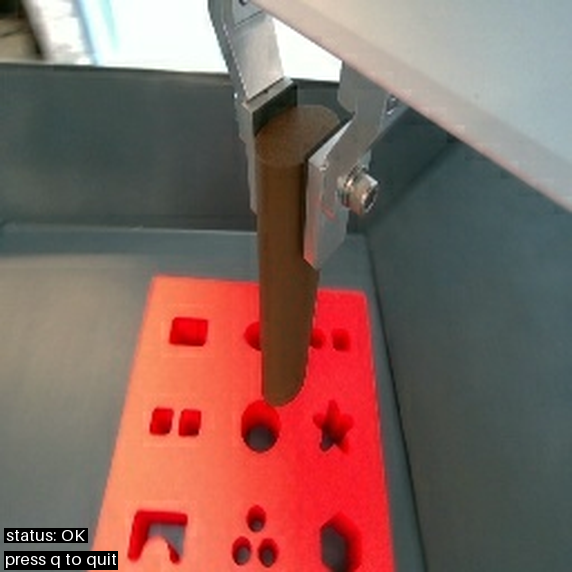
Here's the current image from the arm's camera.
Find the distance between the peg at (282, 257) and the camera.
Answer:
~6 in.
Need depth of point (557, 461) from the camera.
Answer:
~10 in.
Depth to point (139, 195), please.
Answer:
~17 in.
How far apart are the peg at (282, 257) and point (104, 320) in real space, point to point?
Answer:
~13 in.
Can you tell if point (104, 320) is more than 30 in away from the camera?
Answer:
No.
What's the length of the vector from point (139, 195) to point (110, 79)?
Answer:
~4 in.
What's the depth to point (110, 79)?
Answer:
~14 in.
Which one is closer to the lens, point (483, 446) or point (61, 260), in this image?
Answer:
Point (483, 446).
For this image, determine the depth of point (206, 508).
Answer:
~11 in.
